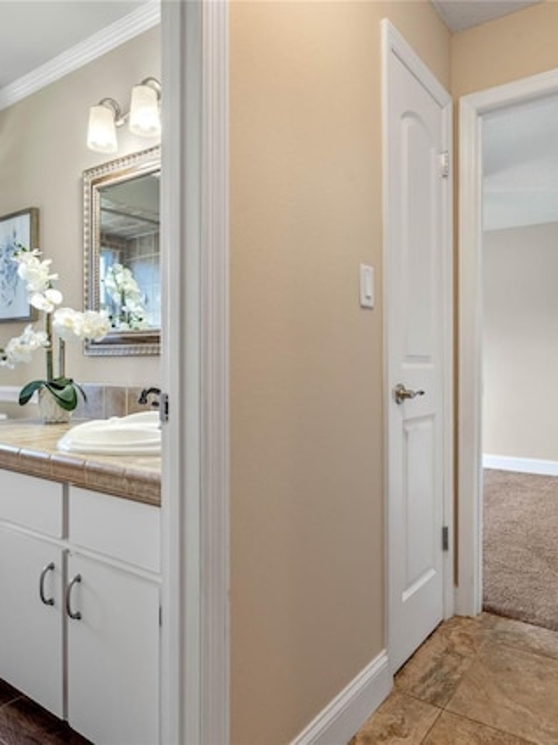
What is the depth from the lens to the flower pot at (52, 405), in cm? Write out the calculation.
Edges: (39, 391), (69, 421)
True size across the view: about 17.3 cm
Size in the image = sqrt((69 - 39)^2 + (421 - 391)^2) = 42 px
Focal length: about 500 px
Depth = focal length * true size / size in the image = 500 * 17.3 / 42 = 206.0 cm
